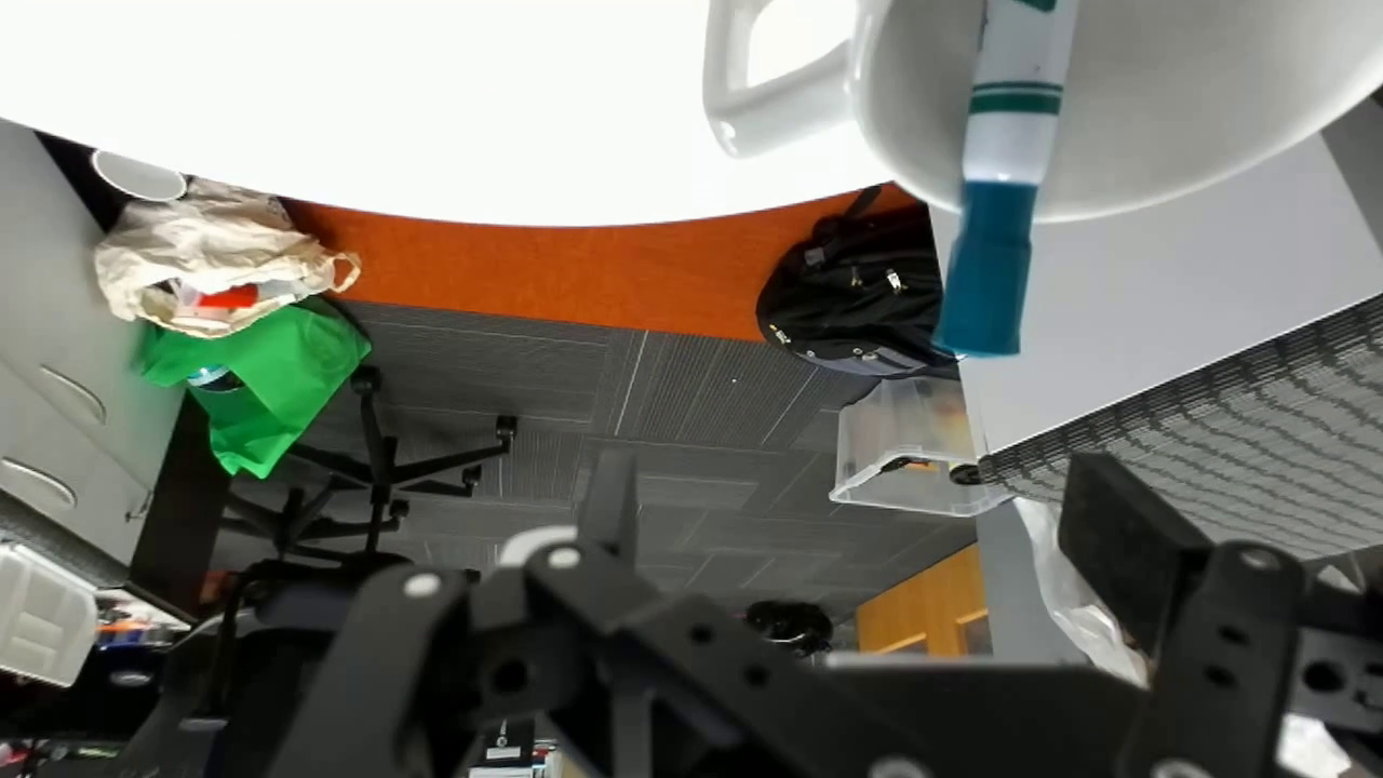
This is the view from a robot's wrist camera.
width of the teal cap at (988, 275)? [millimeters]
15 millimeters
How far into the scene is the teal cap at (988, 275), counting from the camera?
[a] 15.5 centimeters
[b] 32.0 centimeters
a
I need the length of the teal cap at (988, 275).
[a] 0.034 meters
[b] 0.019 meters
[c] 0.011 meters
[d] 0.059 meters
a
